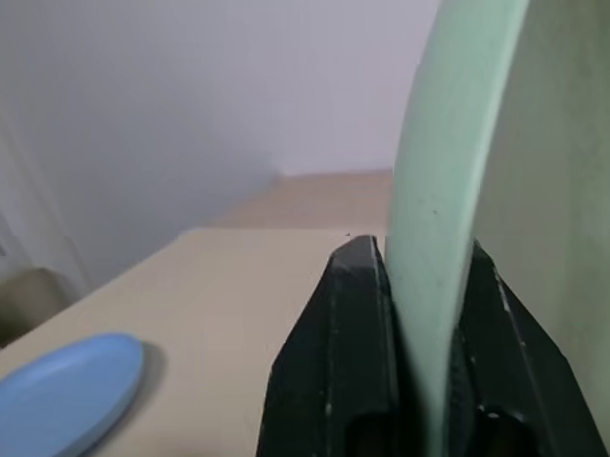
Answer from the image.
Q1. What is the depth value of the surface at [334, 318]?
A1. 65 mm

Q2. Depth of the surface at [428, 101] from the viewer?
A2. 67 mm

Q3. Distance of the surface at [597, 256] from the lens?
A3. 174 mm

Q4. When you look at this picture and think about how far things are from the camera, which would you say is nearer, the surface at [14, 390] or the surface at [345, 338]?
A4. the surface at [345, 338]

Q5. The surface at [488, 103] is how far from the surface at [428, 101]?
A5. 11 mm

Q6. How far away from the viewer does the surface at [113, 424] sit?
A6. 424 mm

